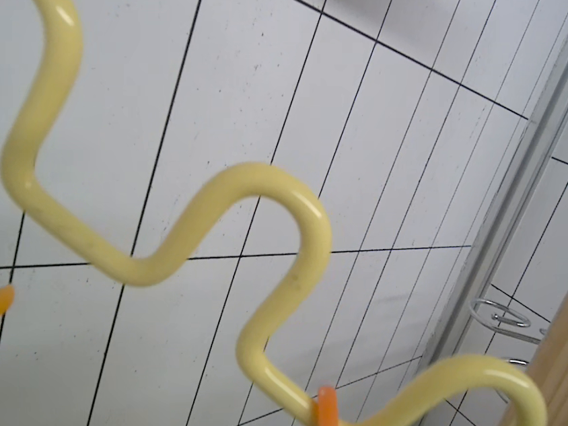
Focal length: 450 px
Report the point-to-point distance between pixel (433, 77) and pixel (132, 114). Measure in cm.
Answer: About 24.7 cm, straight-line.
I'm trying to tell which is farther from the camera, pixel (424, 67) or pixel (541, 34).
Answer: Probably pixel (541, 34).
What's the range from the camera to pixel (132, 114), in cm?
Answer: Roughly 22.4 cm.
